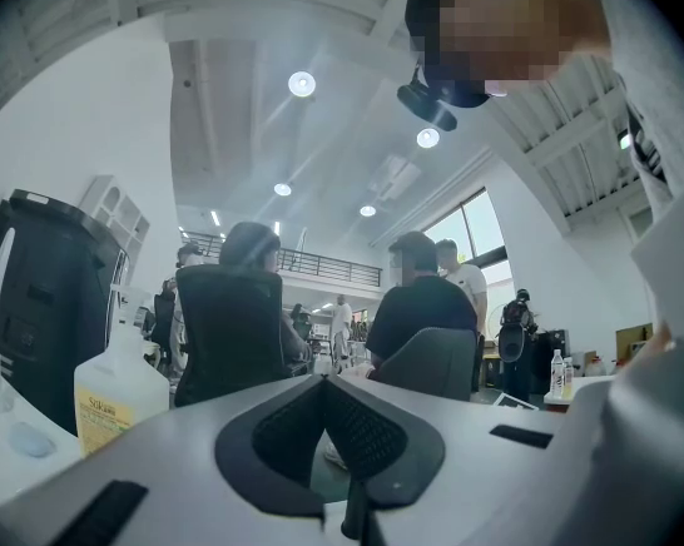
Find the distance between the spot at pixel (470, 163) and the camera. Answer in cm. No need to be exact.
377
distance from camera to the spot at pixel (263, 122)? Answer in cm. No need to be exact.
389
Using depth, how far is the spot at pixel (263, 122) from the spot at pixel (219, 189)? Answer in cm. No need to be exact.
268
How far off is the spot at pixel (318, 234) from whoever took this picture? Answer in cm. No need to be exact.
673
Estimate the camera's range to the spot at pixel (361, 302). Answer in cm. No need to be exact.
644
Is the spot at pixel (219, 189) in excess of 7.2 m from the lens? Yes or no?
No
